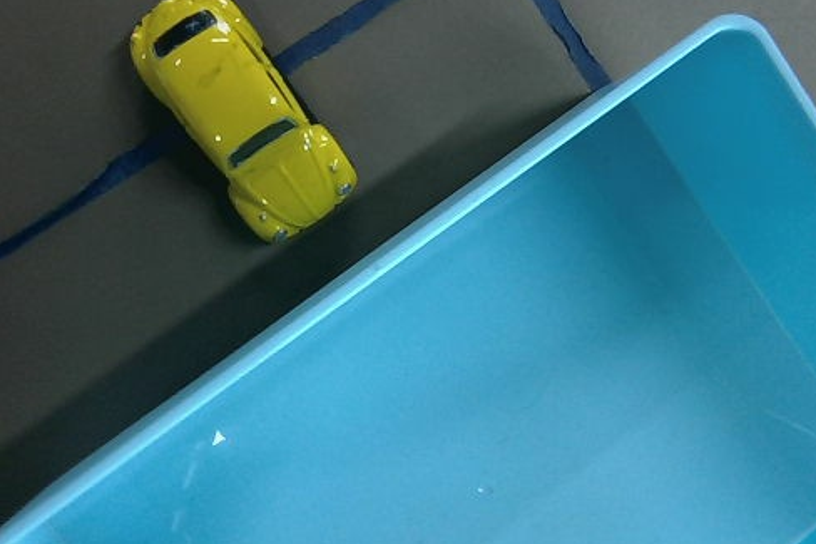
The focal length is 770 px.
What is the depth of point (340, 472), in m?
0.332
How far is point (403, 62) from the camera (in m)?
0.339
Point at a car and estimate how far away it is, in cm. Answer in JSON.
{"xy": [201, 61], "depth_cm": 29.4}
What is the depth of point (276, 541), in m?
0.329
